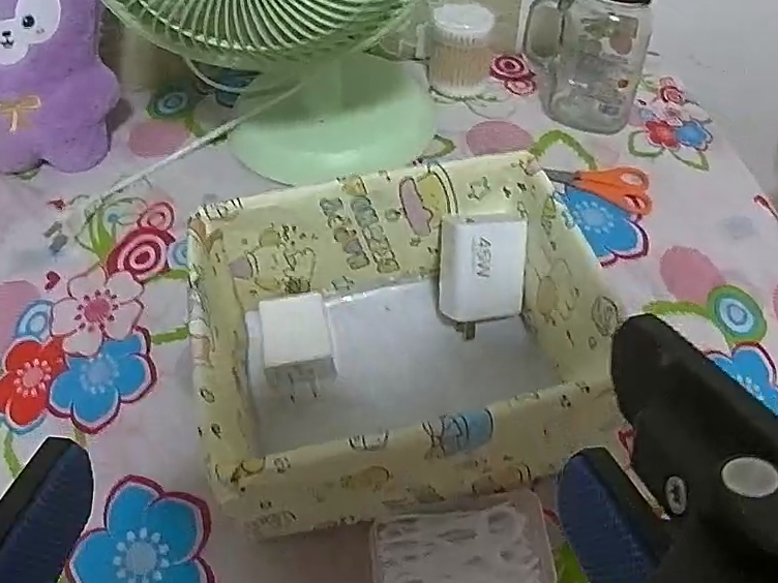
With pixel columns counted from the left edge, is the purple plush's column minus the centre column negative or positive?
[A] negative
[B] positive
A
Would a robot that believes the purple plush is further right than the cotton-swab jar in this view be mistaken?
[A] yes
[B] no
A
